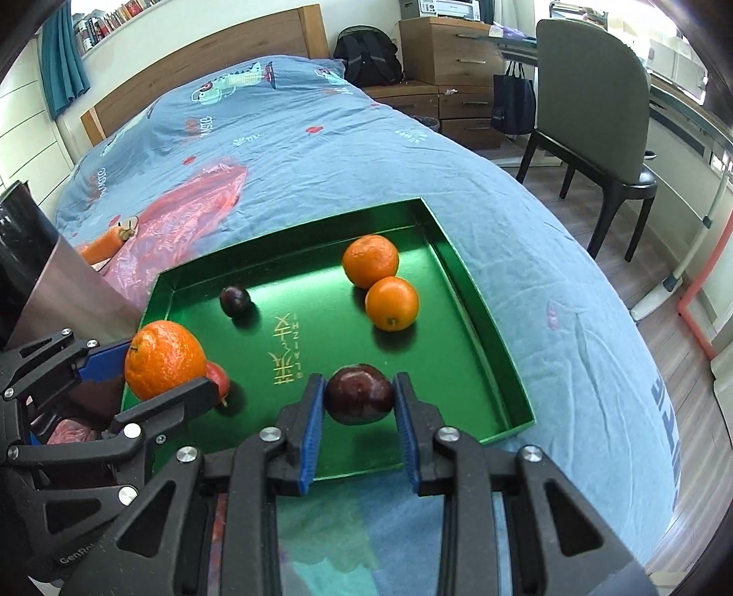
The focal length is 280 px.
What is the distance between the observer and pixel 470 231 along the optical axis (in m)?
0.250

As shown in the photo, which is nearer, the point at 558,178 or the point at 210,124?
the point at 210,124

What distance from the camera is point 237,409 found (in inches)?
7.39

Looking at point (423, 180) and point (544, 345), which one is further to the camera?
point (423, 180)

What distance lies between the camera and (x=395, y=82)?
1157 millimetres

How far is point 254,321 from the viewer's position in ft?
0.769

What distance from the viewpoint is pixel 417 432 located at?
0.081m

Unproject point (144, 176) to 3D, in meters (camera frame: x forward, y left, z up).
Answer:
(0.638, 0.687, 0.418)

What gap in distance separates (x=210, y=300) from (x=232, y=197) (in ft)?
0.643

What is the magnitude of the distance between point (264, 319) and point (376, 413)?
157mm

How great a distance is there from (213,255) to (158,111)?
109.9cm

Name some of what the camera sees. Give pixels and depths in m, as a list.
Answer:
- green tray [458,367]: 0.182 m

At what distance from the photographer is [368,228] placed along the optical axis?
0.270m

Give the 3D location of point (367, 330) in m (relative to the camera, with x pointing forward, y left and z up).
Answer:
(0.211, -0.006, -0.018)

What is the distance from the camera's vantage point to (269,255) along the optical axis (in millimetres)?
273

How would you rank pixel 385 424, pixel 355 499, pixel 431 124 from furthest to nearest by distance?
1. pixel 431 124
2. pixel 385 424
3. pixel 355 499

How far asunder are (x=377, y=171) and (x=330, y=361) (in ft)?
0.894

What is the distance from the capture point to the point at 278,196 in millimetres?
347
